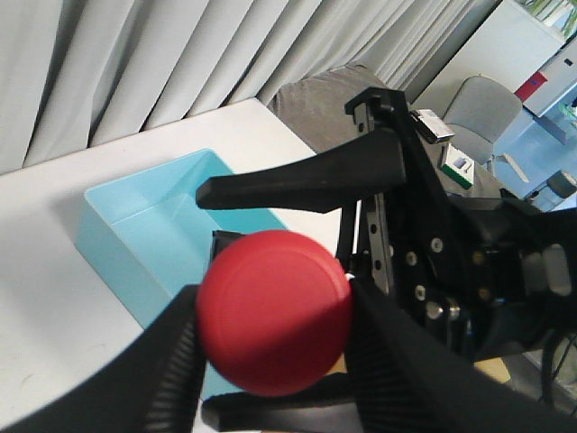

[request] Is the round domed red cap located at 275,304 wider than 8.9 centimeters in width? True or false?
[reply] false
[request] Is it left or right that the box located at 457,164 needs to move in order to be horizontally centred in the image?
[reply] left
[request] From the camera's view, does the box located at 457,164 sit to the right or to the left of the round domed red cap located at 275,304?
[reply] right
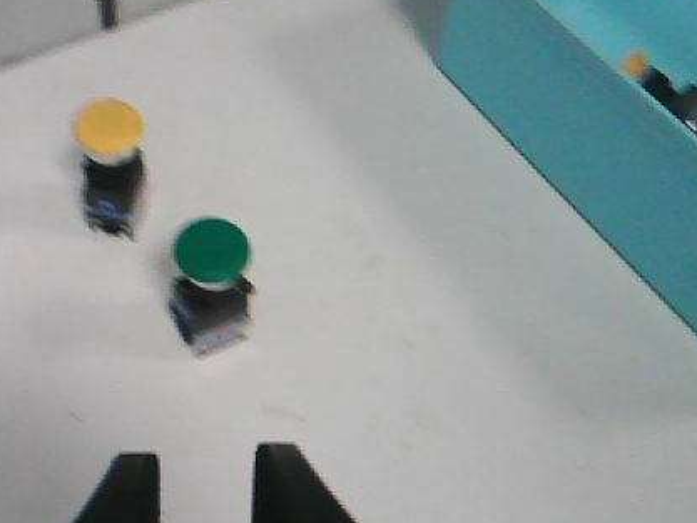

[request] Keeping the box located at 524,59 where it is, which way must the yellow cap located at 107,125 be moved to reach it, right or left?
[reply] right
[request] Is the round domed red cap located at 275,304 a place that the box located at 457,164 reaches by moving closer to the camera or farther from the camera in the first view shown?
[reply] closer
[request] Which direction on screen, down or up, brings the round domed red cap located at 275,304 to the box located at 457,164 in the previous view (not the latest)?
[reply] up
